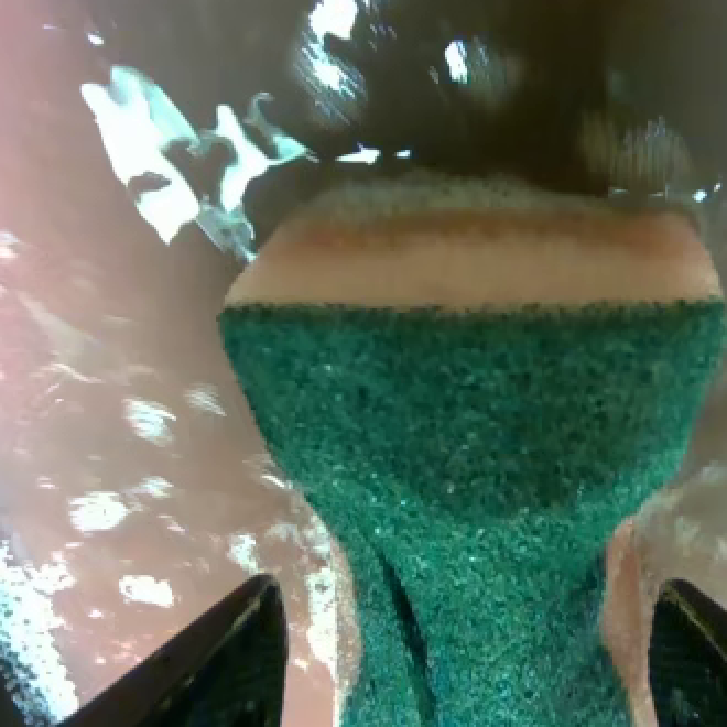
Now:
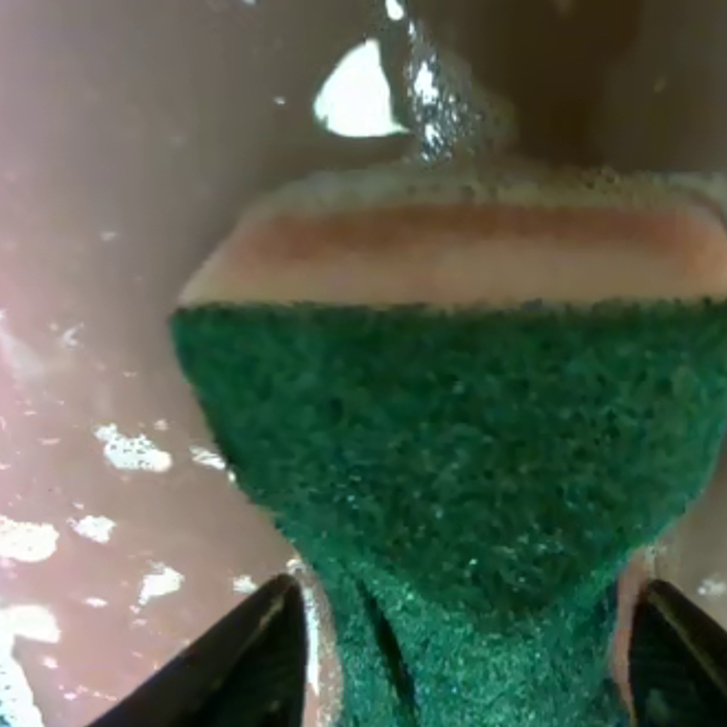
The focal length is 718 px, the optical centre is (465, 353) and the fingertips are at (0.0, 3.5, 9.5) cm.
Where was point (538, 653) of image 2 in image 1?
[537, 614]
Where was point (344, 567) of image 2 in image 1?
[366, 537]
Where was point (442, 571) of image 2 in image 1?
[453, 540]
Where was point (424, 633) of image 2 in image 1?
[436, 598]
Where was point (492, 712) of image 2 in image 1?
[496, 670]
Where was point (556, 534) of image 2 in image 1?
[552, 506]
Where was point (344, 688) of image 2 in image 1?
[363, 653]
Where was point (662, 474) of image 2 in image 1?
[643, 452]
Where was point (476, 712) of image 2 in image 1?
[482, 670]
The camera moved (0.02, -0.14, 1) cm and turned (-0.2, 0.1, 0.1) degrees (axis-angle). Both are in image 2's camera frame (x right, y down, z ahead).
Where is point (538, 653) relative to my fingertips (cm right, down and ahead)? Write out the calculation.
Match in image 1: (537, 614)
Lens distortion: small
Corrected for the turn = (537, 614) rotated by (0.2, -0.1, -0.1) degrees = (536, 611)
Parallax in y = 611 - 653 = -42 px
Pixels from centre = 611 - 353 = 258 px
Depth = (focal length * move down - pixels from centre * move ahead) / parallax = (718 * (-0.14) - 258 * 1) / (-42) = (-100.52 - 258) / (-42) = -358.52 / (-42) = 8.5 cm
Right of the camera = (x - centre x) * depth / focal length = (538 - 465) * 8.5 / 718 = 0.9 cm
Down from the camera = (y - centre y) * depth / focal length = (653 - 353) * 8.5 / 718 = 3.6 cm
From the fingertips = (right, down, depth) - fingertips = (0.9, 3.6, 8.5) - (0.0, 3.5, 9.5) = (0.9, 0.1, -1.0) cm
Would closing now pinch that exact spot? yes
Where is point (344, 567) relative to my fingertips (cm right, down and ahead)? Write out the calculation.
Match in image 1: (366, 537)
Lens distortion: small
Corrected for the turn = (366, 537) rotated by (0.2, -0.1, -0.1) degrees = (365, 535)
Parallax in y = 535 - 567 = -32 px
Pixels from centre = 535 - 353 = 182 px
Depth = (focal length * move down - pixels from centre * move ahead) / parallax = (718 * (-0.14) - 182 * 1) / (-32) = (-100.52 - 182) / (-32) = -282.52 / (-32) = 8.8 cm
Right of the camera = (x - centre x) * depth / focal length = (344 - 465) * 8.8 / 718 = -1.5 cm
Down from the camera = (y - centre y) * depth / focal length = (567 - 353) * 8.8 / 718 = 2.6 cm
From the fingertips = (right, down, depth) - fingertips = (-1.5, 2.6, 8.8) - (0.0, 3.5, 9.5) = (-1.5, -0.9, -0.7) cm
Would closing now pinch that exact spot? maybe
